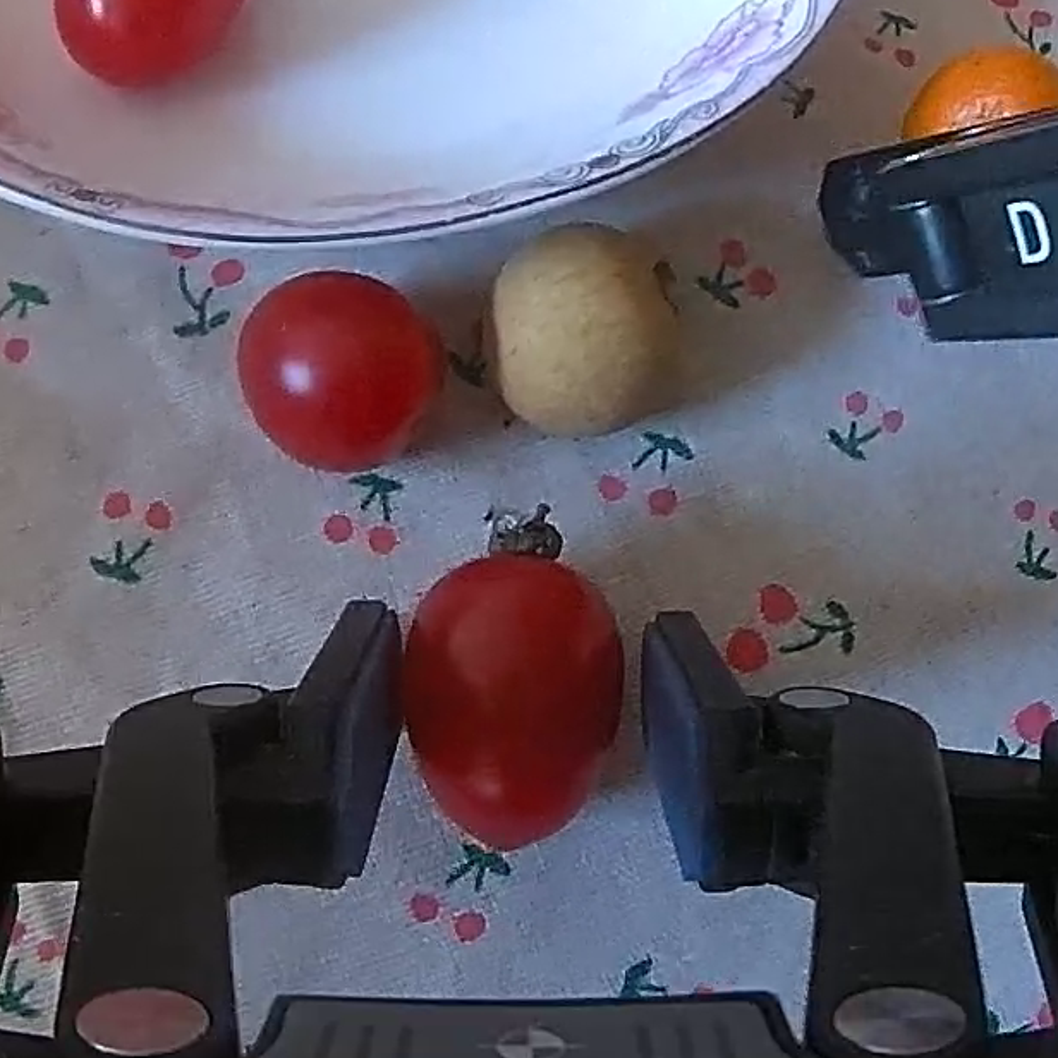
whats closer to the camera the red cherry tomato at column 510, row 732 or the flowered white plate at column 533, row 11 the red cherry tomato
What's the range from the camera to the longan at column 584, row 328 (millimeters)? 174 millimeters
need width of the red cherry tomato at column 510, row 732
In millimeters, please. 29 millimeters
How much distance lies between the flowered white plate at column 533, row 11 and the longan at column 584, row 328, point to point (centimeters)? 7.1 centimeters
